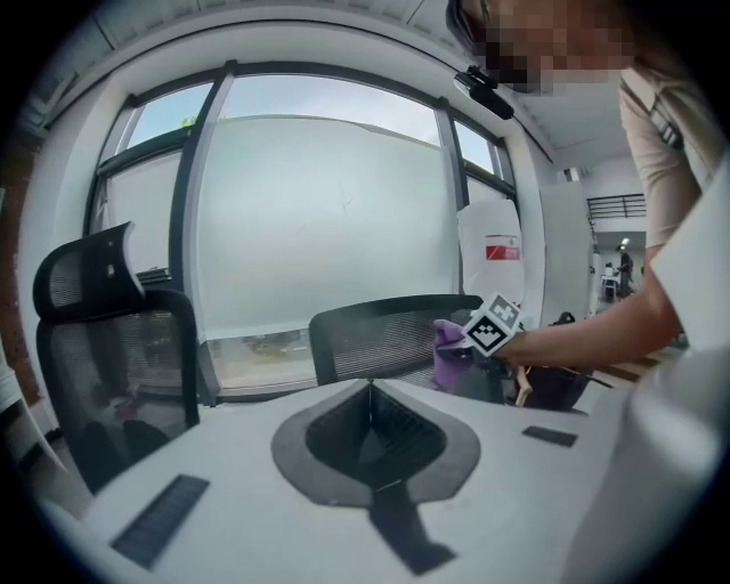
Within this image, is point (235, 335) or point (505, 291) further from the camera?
point (235, 335)

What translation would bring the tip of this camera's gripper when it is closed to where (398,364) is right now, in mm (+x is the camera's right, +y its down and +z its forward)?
(74, 125, 284)

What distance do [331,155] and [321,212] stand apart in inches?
14.79

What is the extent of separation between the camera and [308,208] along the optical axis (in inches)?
33.30

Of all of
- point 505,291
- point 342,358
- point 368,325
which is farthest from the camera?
point 505,291

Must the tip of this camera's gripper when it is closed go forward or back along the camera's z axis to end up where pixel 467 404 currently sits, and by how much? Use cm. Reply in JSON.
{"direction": "back", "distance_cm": 4.5}

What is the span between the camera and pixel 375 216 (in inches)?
38.16

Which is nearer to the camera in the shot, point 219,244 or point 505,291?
point 505,291

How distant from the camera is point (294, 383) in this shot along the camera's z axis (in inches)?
34.86

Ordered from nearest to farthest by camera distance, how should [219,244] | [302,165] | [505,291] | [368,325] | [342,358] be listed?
[342,358]
[368,325]
[505,291]
[219,244]
[302,165]

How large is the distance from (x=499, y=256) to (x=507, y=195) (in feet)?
5.034

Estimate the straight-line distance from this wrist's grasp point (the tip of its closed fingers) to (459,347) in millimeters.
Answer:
296

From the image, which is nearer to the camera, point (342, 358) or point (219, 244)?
point (342, 358)

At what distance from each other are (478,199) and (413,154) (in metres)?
0.716

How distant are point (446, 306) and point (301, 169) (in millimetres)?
991

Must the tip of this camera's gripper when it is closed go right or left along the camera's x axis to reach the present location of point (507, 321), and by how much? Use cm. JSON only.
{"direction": "right", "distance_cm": 22.5}

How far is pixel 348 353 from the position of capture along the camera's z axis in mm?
350

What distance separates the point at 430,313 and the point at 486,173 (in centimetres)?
165.5

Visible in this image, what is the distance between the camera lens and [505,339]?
0.741ft

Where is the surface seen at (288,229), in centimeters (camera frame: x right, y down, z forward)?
(-40.0, -32.0, 82.4)

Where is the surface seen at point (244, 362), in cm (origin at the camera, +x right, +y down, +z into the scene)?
(-67.7, 40.2, 81.2)

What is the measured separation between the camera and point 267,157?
737 mm

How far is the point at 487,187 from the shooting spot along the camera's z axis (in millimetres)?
1288

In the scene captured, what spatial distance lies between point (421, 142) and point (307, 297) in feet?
4.553

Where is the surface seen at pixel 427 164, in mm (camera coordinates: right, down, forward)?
(460, -933, 1057)

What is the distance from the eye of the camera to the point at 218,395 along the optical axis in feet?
2.262

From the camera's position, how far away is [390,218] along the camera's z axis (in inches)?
39.46
